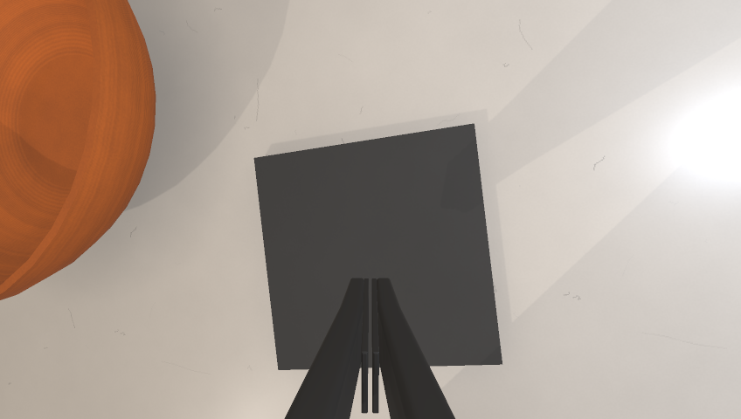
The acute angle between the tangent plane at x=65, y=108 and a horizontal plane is 0°.
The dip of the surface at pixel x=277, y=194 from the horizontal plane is 0°.
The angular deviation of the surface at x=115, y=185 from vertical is 20°.
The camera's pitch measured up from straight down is 11°.
